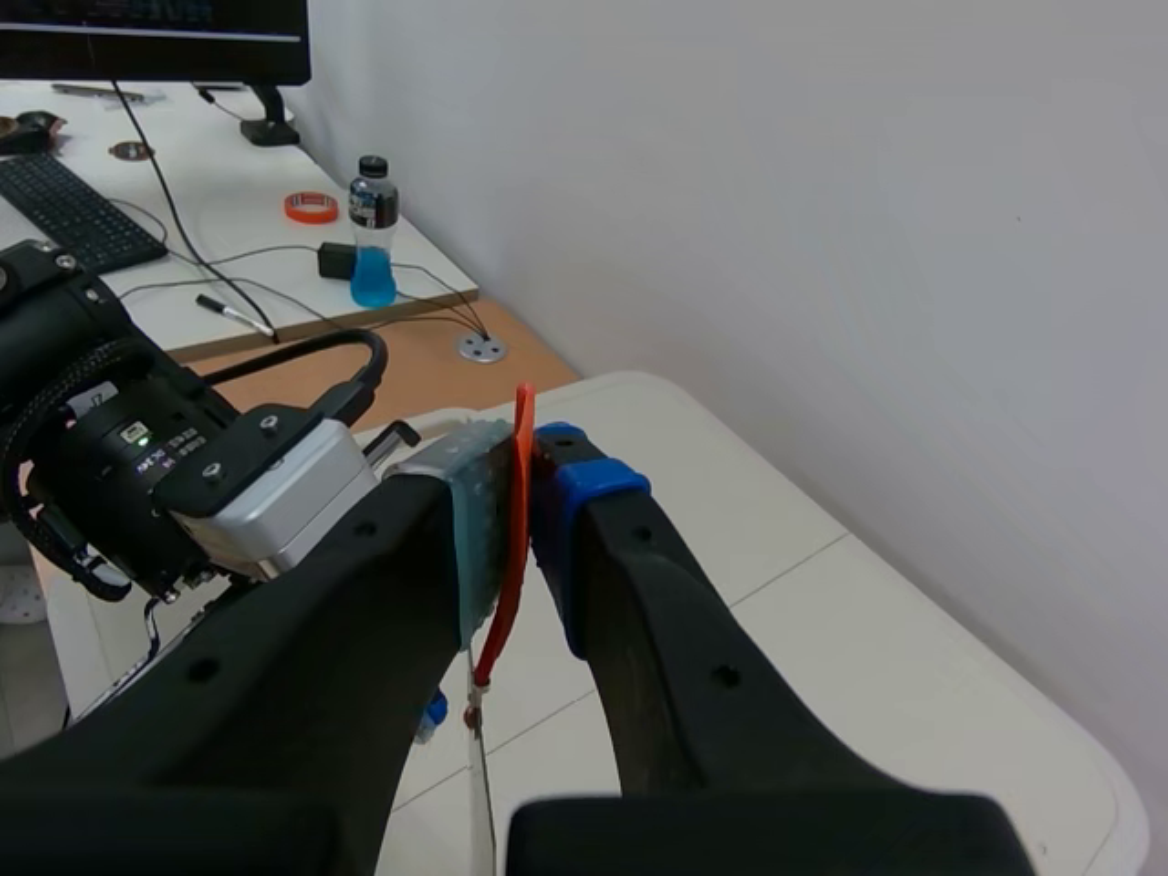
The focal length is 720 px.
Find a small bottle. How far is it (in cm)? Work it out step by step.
Position in the image: (371, 192)
Edge pixels: (374, 156), (374, 307)
Size in the image = 307 - 156 = 151 px
True size ≈ 22.6 cm
Distance from the camera = focal length · true size / size in the image = 720 · 22.6 / 151 = 107.8 cm
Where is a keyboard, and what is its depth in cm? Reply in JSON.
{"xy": [75, 218], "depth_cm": 109.8}
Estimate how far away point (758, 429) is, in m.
0.84
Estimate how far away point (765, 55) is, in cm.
68.6
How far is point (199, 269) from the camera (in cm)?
108.2
